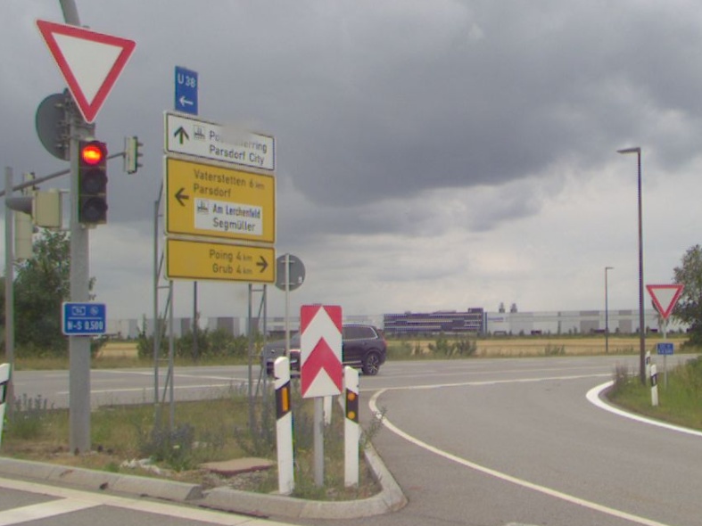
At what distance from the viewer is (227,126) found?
44.6ft

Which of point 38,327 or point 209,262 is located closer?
point 209,262

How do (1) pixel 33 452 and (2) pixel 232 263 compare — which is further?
(2) pixel 232 263

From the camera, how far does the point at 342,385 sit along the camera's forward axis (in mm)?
7763

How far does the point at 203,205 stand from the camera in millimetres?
13179

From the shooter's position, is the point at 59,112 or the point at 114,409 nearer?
the point at 59,112

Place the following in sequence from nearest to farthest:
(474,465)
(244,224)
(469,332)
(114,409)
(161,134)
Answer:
(474,465) < (161,134) < (244,224) < (114,409) < (469,332)

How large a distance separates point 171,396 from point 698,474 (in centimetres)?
1337

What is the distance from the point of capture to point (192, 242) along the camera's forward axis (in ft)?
42.6

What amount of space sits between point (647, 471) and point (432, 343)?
5113 centimetres

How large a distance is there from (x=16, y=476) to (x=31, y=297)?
110 ft

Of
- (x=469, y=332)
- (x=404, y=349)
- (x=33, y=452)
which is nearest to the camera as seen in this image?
(x=33, y=452)

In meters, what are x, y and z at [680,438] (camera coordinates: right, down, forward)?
(5.35, 2.73, 13.65)

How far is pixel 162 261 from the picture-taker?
12847 millimetres

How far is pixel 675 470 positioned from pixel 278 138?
314 inches

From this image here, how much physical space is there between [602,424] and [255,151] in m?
7.69

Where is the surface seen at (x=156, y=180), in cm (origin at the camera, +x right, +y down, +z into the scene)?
(-271, -111, 1286)

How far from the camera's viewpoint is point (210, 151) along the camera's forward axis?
13.3 metres

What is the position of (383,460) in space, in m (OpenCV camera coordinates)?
(0.36, 2.08, 9.51)

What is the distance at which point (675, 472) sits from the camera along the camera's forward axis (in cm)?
909

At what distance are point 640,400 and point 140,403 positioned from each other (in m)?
11.3

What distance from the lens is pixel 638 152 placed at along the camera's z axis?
25.8 m

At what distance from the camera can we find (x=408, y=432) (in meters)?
12.7
